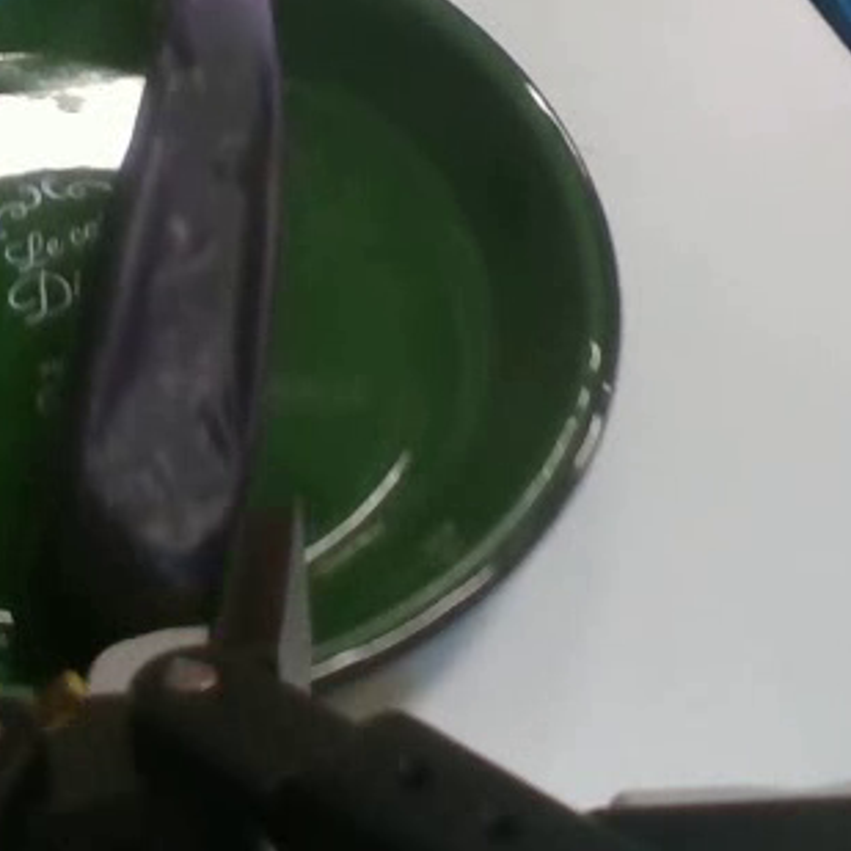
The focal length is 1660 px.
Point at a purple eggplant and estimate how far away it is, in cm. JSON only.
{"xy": [144, 483], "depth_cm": 28.5}
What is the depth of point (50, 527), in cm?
28.5
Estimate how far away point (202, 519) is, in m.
0.284
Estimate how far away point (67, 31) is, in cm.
40.3
